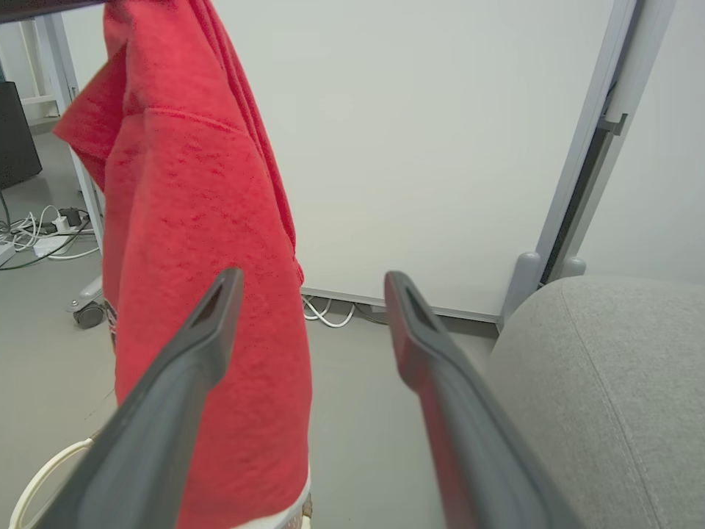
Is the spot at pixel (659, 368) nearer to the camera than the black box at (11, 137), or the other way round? Of the black box at (11, 137) and the spot at pixel (659, 368), the shallower in depth is the spot at pixel (659, 368).
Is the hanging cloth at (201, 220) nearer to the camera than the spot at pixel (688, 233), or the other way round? Of the spot at pixel (688, 233) and the hanging cloth at (201, 220), the shallower in depth is the hanging cloth at (201, 220).
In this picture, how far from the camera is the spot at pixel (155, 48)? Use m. The camera sees the spot at pixel (155, 48) at a depth of 0.095 metres.
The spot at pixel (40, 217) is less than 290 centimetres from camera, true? Yep
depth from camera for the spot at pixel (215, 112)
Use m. The estimated depth of the spot at pixel (215, 112) from the camera is 0.105 metres.
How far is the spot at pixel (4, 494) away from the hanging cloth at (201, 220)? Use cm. A straight line from the spot at pixel (4, 494) to the hanging cloth at (201, 220) would be 69.9 centimetres long.
